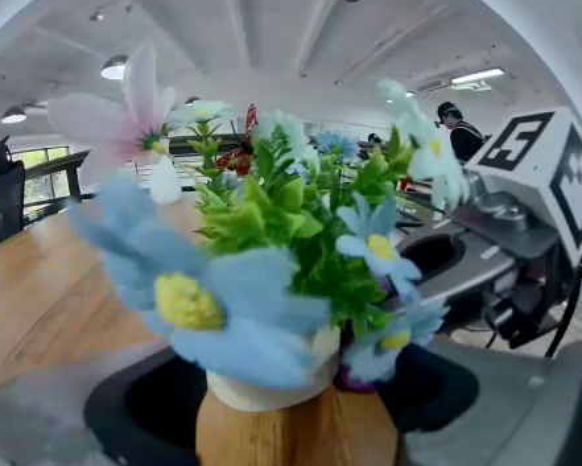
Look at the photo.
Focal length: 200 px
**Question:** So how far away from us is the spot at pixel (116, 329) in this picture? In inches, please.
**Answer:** About 6.1 in from the camera.

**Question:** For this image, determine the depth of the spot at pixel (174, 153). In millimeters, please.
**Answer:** Roughly 738 mm from the viewpoint.

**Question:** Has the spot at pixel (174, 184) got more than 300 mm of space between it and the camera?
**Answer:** yes

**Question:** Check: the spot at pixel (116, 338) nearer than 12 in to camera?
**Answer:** yes

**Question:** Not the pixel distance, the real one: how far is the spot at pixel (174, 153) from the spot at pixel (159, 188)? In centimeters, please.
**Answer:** They're about 30.0 cm apart.

